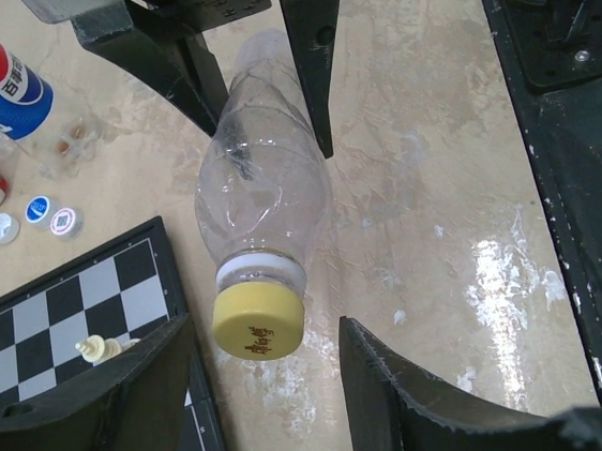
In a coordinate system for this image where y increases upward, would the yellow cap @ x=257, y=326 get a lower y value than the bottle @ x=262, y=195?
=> yes
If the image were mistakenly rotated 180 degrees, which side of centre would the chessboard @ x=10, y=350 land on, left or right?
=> right
